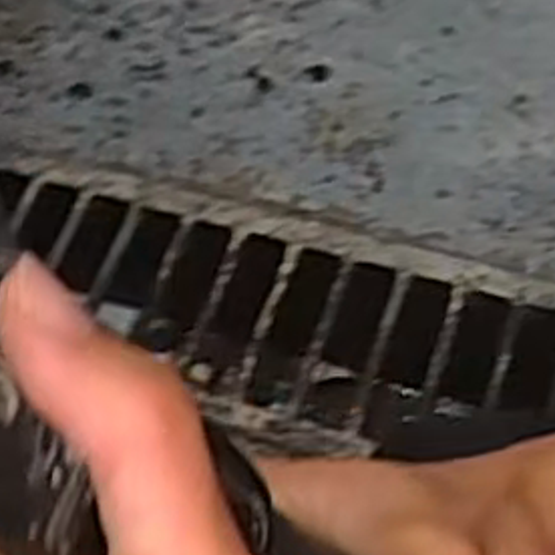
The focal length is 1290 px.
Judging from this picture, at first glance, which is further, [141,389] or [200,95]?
[200,95]

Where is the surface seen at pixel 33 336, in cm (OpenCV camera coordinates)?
(-3.9, 1.0, 20.9)

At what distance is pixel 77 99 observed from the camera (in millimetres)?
1247

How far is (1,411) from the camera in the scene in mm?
212

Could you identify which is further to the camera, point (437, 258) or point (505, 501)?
point (437, 258)

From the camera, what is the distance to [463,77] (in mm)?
1213

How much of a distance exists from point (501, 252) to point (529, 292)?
0.156ft

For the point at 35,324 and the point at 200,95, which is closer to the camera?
the point at 35,324

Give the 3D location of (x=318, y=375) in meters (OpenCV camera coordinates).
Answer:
(0.041, 0.096, 1.276)

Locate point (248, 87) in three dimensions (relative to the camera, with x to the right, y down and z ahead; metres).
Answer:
(-0.027, -0.180, 1.238)

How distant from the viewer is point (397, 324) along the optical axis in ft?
3.684

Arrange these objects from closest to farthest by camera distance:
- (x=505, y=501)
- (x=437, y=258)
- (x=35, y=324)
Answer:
(x=35, y=324) → (x=505, y=501) → (x=437, y=258)

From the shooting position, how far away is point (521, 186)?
1.144 m

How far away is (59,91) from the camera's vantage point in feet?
4.124

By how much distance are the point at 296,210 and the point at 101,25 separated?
11.83 inches

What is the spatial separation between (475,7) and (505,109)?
139 millimetres

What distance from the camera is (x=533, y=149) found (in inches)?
45.79

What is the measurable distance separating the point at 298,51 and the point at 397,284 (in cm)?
27.7

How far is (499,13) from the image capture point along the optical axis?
126.2cm

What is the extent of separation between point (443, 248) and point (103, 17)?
42.9cm

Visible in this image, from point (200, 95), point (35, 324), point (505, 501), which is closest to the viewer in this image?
point (35, 324)

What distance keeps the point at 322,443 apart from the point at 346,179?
0.254m

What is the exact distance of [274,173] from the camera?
117.5 cm
